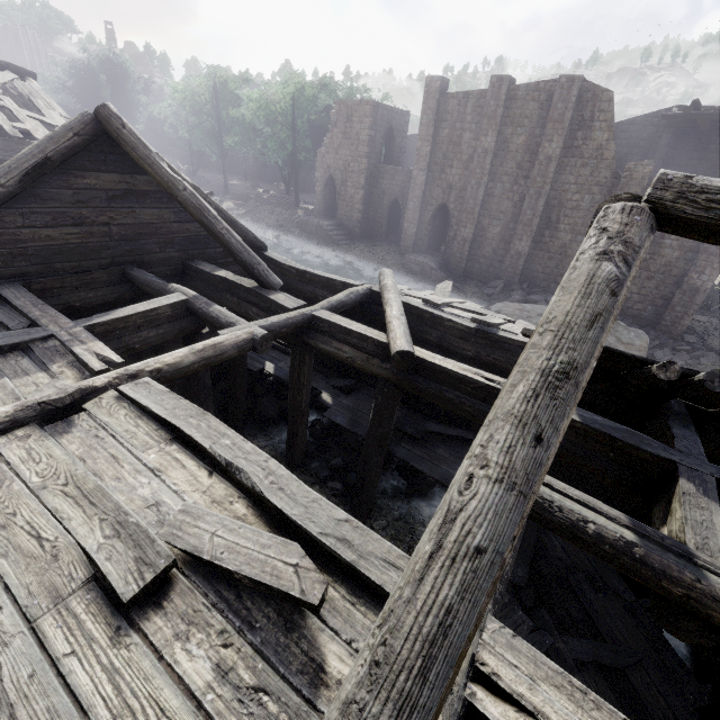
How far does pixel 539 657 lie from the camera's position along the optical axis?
8.60ft

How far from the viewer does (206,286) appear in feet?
30.9

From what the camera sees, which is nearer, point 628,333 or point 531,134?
point 628,333

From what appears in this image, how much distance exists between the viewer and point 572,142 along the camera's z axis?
870 inches

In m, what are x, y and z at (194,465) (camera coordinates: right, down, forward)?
(-1.77, 1.12, 3.83)

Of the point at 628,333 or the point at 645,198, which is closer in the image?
the point at 645,198

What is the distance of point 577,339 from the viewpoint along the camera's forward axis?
2395 millimetres

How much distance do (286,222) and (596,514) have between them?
38.0m

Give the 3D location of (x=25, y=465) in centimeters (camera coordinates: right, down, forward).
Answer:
(-328, 103, 352)

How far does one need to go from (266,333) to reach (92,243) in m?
4.86

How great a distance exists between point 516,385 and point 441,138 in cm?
3025

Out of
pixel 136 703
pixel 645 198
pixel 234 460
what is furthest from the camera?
pixel 234 460

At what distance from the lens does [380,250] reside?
107 ft

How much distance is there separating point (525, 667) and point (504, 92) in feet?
96.7

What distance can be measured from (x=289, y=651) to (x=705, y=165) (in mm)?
37029

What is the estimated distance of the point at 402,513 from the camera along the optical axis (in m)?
9.83

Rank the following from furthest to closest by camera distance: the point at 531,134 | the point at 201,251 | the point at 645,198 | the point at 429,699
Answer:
the point at 531,134, the point at 201,251, the point at 645,198, the point at 429,699

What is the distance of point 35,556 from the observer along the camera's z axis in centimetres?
282

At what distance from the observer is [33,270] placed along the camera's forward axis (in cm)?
725

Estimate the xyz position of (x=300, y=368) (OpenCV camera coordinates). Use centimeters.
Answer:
(-140, 20, 855)

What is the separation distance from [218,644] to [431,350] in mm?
7685

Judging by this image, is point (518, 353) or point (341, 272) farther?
point (341, 272)

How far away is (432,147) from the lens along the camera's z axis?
27.6 m
